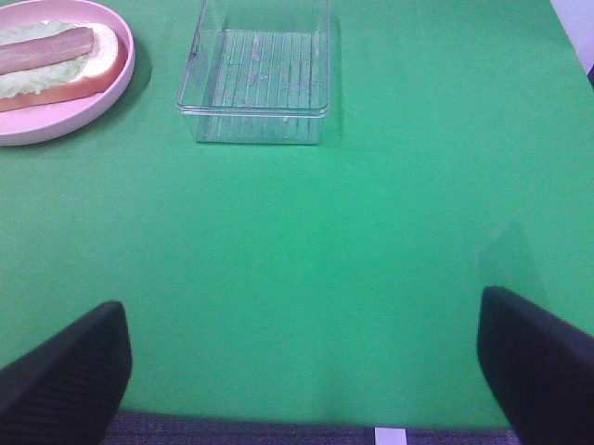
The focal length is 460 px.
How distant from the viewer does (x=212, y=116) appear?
408mm

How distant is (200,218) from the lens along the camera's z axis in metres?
0.386

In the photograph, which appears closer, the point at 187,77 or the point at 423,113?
the point at 187,77

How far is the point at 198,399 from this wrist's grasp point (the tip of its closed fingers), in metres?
0.219

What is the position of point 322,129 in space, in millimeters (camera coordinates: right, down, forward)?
(23, -70, 421)

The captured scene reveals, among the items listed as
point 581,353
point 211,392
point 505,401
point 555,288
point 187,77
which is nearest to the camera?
point 581,353

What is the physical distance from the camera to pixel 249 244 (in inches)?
14.65

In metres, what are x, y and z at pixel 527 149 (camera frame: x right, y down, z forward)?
(0.211, -0.052, 0.428)

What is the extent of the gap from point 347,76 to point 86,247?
297 mm

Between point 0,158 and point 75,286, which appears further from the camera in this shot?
point 0,158

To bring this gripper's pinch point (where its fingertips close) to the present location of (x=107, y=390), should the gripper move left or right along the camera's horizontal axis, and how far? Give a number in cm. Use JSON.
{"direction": "left", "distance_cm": 4.3}

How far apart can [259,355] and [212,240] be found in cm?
10.1

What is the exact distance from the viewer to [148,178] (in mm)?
409

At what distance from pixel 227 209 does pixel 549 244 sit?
0.859 feet

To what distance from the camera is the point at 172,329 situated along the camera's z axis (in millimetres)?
333

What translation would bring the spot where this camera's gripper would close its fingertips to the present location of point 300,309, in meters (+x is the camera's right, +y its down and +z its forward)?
(0.002, 0.045, 0.221)

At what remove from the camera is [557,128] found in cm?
44.3

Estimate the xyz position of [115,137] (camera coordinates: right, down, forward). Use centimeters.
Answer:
(-16.9, -6.4, 43.5)

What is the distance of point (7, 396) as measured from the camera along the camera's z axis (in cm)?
7.6

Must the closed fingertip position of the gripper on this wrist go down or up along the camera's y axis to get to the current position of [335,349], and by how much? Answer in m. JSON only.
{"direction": "down", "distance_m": 0.069}

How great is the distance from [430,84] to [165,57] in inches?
10.99

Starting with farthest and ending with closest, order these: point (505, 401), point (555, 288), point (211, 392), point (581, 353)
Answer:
point (555, 288)
point (211, 392)
point (505, 401)
point (581, 353)

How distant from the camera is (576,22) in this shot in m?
0.544

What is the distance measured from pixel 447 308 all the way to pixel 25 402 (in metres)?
0.310

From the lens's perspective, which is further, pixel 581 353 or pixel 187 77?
pixel 187 77

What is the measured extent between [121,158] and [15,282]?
0.132 meters

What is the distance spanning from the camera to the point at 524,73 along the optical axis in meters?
0.485
